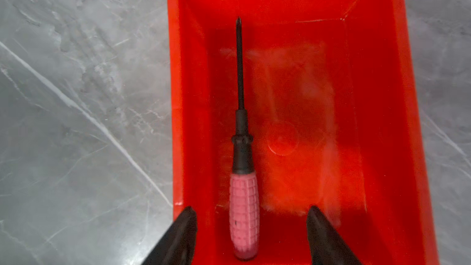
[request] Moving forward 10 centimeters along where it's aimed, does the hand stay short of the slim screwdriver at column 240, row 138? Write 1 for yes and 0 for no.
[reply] 0
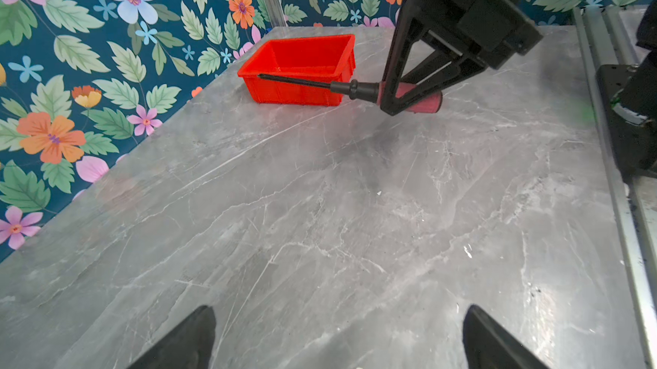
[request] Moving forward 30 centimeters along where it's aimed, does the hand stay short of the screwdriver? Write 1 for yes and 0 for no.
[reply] 0
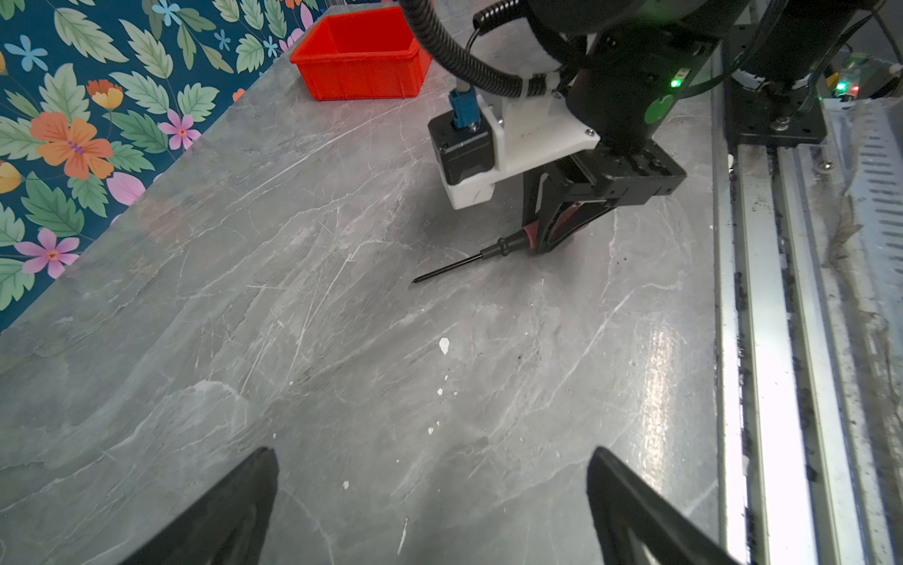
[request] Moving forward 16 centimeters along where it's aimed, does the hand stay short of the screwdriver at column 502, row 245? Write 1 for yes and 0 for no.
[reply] 1
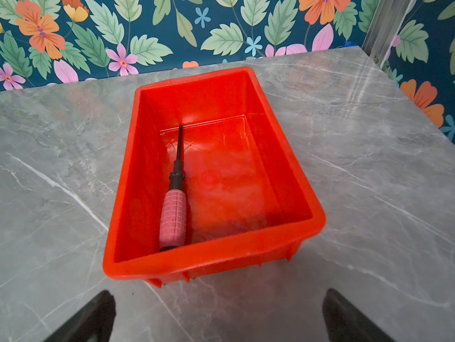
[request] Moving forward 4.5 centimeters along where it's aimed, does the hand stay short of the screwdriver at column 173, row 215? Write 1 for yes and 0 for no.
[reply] 1
